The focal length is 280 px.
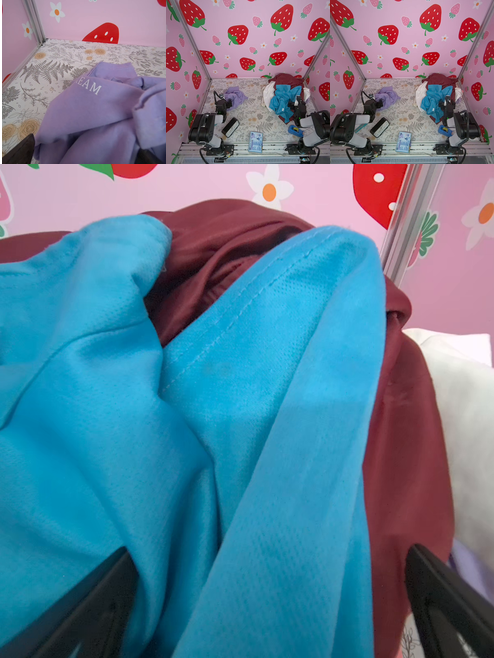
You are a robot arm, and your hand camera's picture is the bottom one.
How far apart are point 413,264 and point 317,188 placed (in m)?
0.176

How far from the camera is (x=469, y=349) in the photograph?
0.150 metres

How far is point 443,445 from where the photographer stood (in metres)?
0.105

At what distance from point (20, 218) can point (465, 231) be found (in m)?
0.548

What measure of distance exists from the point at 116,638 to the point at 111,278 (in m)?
0.106

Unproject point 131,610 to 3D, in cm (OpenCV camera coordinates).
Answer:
(-3.2, 5.3, 8.3)

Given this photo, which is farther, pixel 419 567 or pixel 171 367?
pixel 171 367

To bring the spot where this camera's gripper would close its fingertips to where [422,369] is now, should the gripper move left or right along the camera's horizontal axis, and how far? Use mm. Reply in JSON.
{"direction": "right", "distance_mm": 70}

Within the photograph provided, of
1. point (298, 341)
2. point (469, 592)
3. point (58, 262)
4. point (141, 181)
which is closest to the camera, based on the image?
point (469, 592)

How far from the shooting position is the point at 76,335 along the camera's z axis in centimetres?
9.3

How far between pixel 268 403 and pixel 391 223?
45.5 centimetres

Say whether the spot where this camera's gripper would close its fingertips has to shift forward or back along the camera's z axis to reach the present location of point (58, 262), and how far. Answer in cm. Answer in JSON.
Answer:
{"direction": "forward", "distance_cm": 3.0}

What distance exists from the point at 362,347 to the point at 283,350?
0.093 feet

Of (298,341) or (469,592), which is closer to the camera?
(469,592)

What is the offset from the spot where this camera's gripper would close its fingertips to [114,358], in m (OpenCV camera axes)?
(-0.052, -0.065, 0.003)

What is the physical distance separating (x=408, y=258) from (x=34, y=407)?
49.3 cm

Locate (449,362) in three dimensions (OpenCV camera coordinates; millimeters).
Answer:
(98, -22, 125)

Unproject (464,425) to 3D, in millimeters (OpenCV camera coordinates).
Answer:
(94, 6, 111)

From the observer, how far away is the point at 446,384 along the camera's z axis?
12.2cm

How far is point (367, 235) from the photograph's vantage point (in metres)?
0.409

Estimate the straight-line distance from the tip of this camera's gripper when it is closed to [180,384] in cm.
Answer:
6.7

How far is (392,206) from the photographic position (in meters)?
0.389

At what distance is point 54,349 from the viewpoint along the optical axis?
93 millimetres

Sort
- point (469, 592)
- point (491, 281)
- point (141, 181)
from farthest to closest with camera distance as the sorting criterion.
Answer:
point (141, 181) → point (491, 281) → point (469, 592)

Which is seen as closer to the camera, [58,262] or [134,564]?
[134,564]

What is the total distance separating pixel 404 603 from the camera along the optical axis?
90 millimetres

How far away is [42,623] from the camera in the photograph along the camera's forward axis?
6.6 cm
